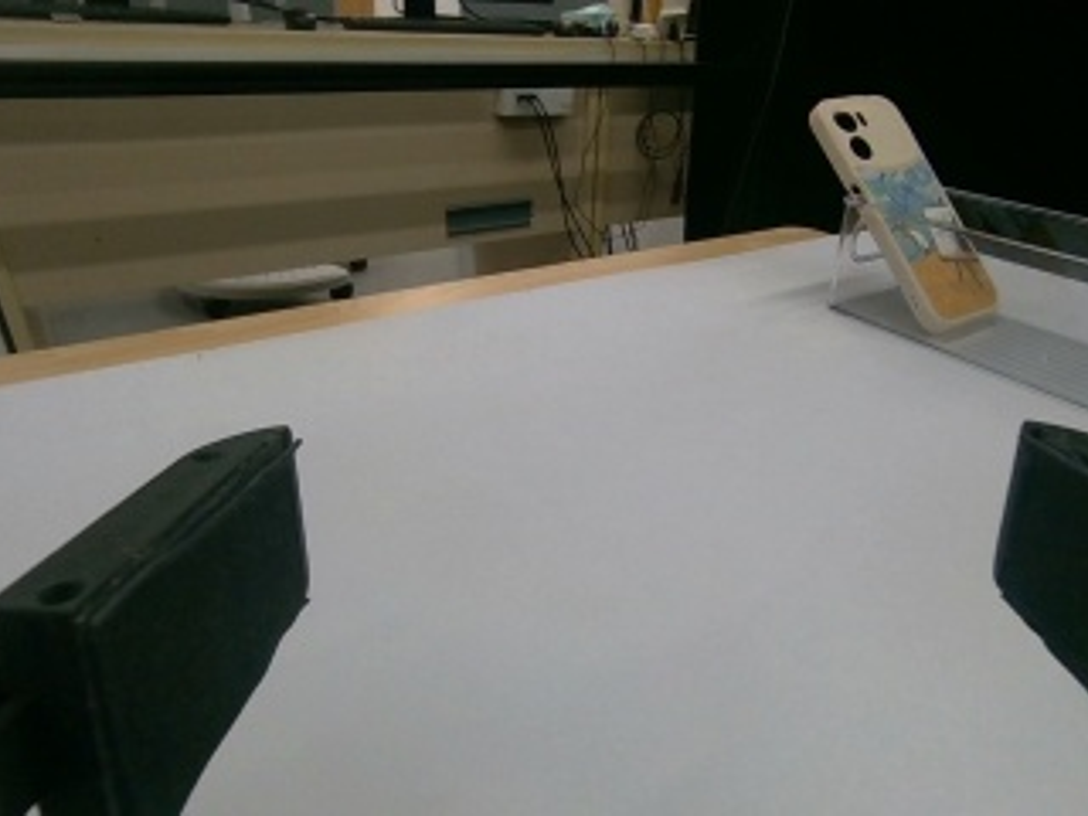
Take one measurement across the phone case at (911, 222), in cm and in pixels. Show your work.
True size ≈ 16.6 cm
Opposite edges: (844, 100), (968, 323)
Size in pixels = √((968 − 844)² + (323 − 100)²) = 255 px
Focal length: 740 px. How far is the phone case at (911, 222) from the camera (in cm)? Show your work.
Depth = focal length × true size / size in pixels = 740 × 16.6 / 255 = 48.2 cm
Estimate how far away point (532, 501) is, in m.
0.286
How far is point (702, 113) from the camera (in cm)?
152.9
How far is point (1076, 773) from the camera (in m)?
0.188
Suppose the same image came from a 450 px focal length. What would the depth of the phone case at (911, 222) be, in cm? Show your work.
Depth = focal length × true size / size in pixels = 450 × 16.6 / 255 = 29.3 cm
